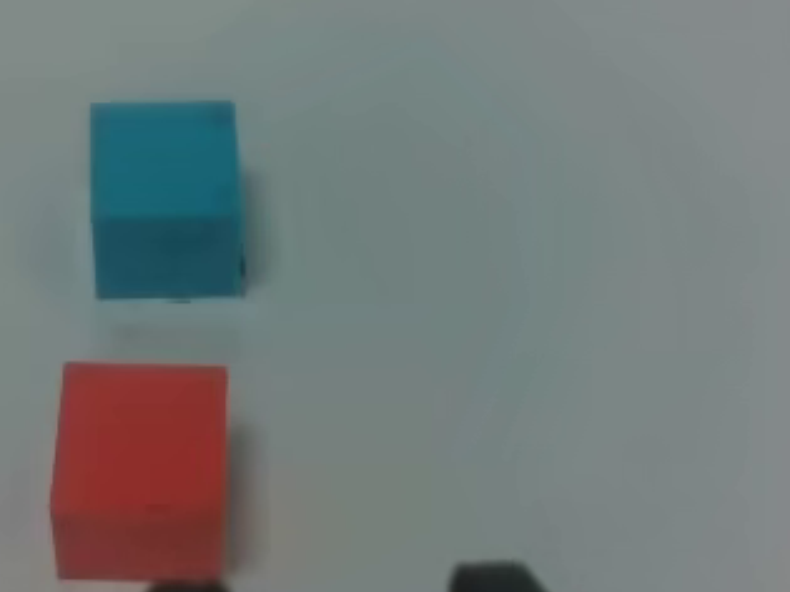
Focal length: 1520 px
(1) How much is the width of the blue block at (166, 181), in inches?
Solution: About 1.5 inches across.
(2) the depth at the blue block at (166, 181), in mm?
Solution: Looks like 408 millimeters.
